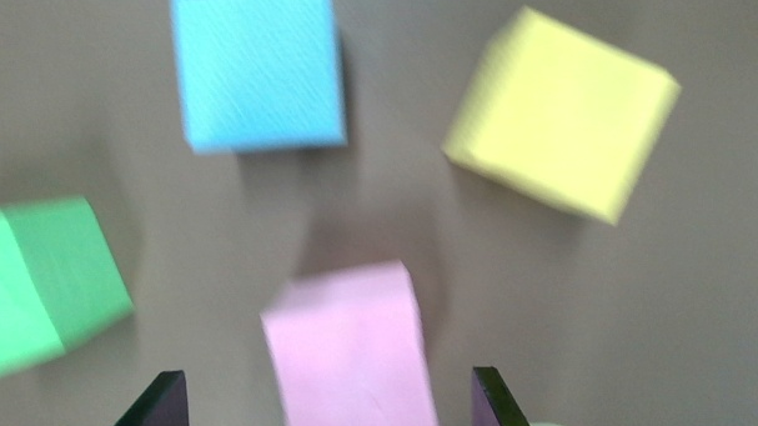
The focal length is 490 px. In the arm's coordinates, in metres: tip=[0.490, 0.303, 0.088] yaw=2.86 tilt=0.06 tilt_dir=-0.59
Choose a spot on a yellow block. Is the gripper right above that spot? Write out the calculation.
Yellow block: at (561, 111)
Going straight down, the gripper lands at: (339, 337)
Offset right in the image ≈ 0.087 m
Offset up in the image ≈ 0.091 m
Image right, in the arm's axes = (cos(yaw), sin(yaw)) = (cos(2.86), sin(2.86)) = (-0.961, 0.278)
Image up, in the arm's axes = (-sin(yaw), cos(yaw)) = (-0.278, -0.961)
Move = offset right · image right + offset up · image up = 0.087 · (-0.961, 0.278) + 0.091 · (-0.278, -0.961) = (-0.109, -0.063) m
Goal = tip + move = (0.490, 0.303) + (-0.109, -0.063) = (0.381, 0.240) m
Length of the move = √((-0.109)² + (-0.063)²) = 0.126 m
Lined up (within 0.02 m)? 0.126 ≥ 0.02, so no
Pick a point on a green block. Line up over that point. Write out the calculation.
Green block: at (34, 290)
Going straight down, the gripper lands at: (339, 337)
Offset right in the image ≈ -0.129 m
Offset up in the image ≈ 0.020 m
Image right, in the arm's axes = (cos(yaw), sin(yaw)) = (cos(2.86), sin(2.86)) = (-0.961, 0.278)
Image up, in the arm's axes = (-sin(yaw), cos(yaw)) = (-0.278, -0.961)
Move = offset right · image right + offset up · image up = -0.129 · (-0.961, 0.278) + 0.020 · (-0.278, -0.961) = (0.118, -0.055) m
Goal = tip + move = (0.490, 0.303) + (0.118, -0.055) = (0.608, 0.248) m
Length of the move = √(0.118² + (-0.055)²) = 0.130 m
Already lined up (within 0.02 m)? 0.130 ≥ 0.02, so no
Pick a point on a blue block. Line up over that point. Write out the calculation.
Blue block: at (256, 63)
Going straight down, the gripper lands at: (339, 337)
Offset right in the image ≈ -0.030 m
Offset up in the image ≈ 0.111 m
Image right, in the arm's axes = (cos(yaw), sin(yaw)) = (cos(2.86), sin(2.86)) = (-0.961, 0.278)
Image up, in the arm's axes = (-sin(yaw), cos(yaw)) = (-0.278, -0.961)
Move = offset right · image right + offset up · image up = -0.030 · (-0.961, 0.278) + 0.111 · (-0.278, -0.961) = (-0.002, -0.115) m
Goal = tip + move = (0.490, 0.303) + (-0.002, -0.115) = (0.488, 0.188) m
Length of the move = √((-0.002)² + (-0.115)²) = 0.115 m
Already lined up (within 0.02 m)? 0.115 ≥ 0.02, so no
